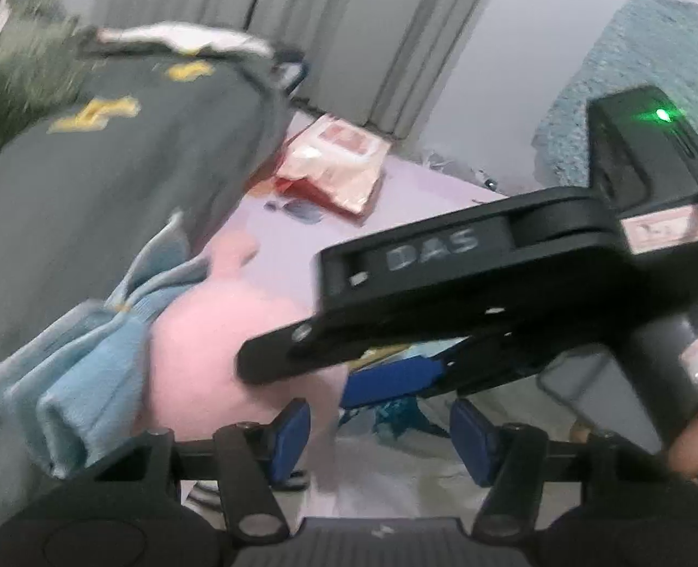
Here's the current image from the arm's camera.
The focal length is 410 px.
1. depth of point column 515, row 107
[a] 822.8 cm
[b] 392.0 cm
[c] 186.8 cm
c
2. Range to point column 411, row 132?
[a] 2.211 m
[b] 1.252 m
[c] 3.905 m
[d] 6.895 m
a
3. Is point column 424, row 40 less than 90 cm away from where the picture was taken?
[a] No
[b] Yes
a
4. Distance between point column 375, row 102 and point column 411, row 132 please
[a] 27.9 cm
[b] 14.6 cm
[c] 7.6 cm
a
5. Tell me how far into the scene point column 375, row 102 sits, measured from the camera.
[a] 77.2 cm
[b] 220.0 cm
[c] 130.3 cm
b
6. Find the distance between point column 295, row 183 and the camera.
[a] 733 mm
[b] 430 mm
b
